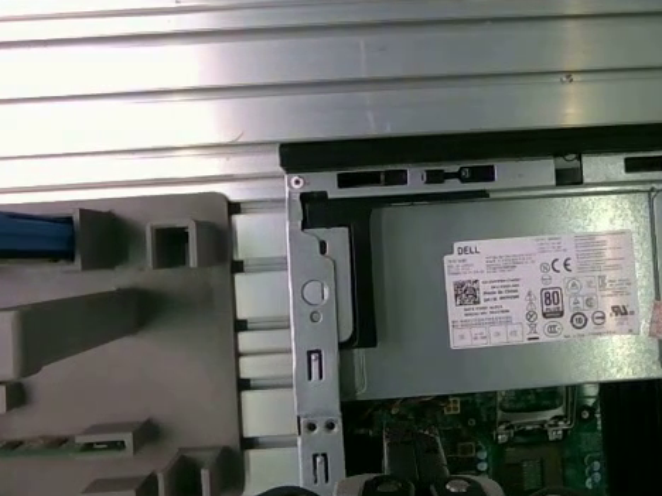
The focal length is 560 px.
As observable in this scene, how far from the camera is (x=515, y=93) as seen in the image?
372 mm

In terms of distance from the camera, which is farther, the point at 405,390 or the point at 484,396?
the point at 484,396

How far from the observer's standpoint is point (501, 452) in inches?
13.95

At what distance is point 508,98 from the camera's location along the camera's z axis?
372 mm

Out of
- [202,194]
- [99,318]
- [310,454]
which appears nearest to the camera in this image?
[310,454]

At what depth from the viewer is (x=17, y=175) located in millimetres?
393

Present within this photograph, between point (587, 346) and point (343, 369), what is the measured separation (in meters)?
0.098

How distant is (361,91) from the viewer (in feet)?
1.240

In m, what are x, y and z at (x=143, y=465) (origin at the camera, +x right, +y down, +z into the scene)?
(-0.122, 0.142, 0.381)

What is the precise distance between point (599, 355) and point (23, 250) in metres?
0.283

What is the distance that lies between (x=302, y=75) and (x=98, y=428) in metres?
0.267

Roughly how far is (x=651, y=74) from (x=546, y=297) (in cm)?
24.6

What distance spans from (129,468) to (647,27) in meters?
0.461

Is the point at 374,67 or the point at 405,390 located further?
the point at 374,67

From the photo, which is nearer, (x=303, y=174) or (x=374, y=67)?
(x=303, y=174)

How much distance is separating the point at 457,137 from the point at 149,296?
0.252m

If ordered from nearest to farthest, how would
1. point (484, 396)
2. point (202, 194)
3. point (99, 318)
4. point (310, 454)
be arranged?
point (310, 454) → point (99, 318) → point (484, 396) → point (202, 194)

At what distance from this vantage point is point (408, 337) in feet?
0.724

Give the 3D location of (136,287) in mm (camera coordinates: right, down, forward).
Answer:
(-128, 26, 382)

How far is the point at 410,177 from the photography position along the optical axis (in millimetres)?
211

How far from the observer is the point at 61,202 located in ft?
1.266

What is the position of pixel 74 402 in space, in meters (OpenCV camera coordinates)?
(-0.168, 0.101, 0.384)

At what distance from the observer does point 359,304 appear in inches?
8.25
